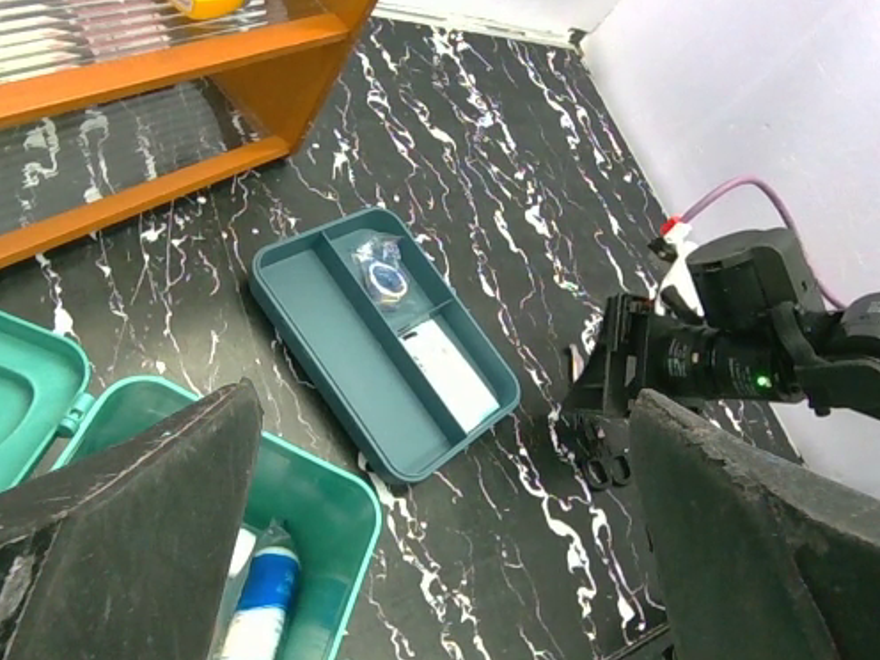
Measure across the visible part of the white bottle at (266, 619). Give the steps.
Physical size ≈ 2.8 cm
Edges: (236, 610), (284, 625)
Apparent size = √((284 − 236)² + (625 − 610)²) = 50 px
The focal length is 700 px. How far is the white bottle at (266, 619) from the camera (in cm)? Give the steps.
Depth = focal length × physical size / apparent size = 700 × 2.8 / 50 = 39.2 cm
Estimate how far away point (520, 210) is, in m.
0.760
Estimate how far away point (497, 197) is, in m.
0.750
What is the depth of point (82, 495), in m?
0.086
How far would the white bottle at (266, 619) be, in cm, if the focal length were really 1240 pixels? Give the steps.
Depth = focal length × physical size / apparent size = 1240 × 2.8 / 50 = 69.4 cm
